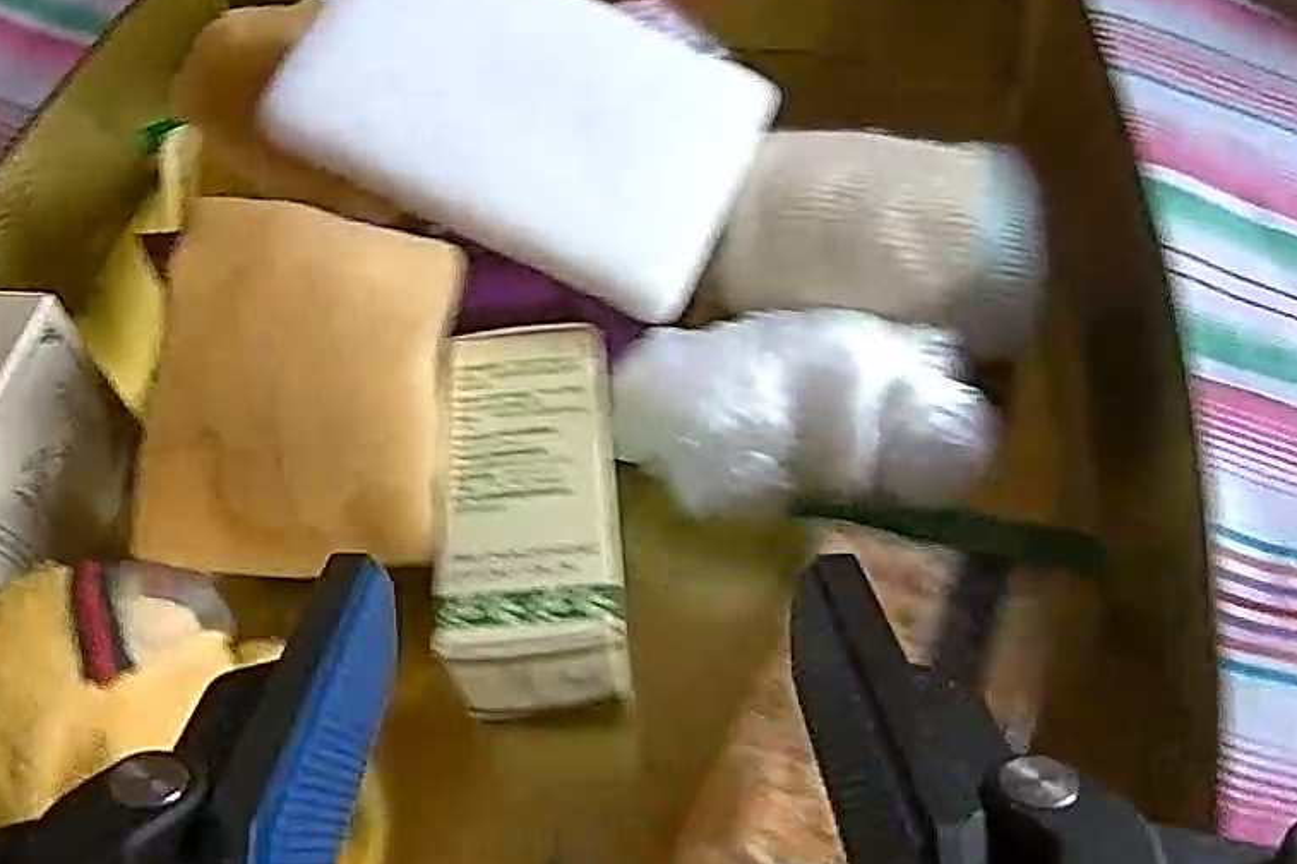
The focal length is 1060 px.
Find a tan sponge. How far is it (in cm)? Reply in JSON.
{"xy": [288, 402], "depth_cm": 18.0}
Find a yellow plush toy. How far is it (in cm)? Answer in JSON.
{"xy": [64, 678], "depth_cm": 13.9}
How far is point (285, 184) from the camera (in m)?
0.220
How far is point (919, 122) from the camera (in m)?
0.288
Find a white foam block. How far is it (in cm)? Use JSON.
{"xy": [519, 129], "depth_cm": 20.9}
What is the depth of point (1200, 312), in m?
0.242
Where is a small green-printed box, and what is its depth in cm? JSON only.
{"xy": [530, 506], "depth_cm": 17.7}
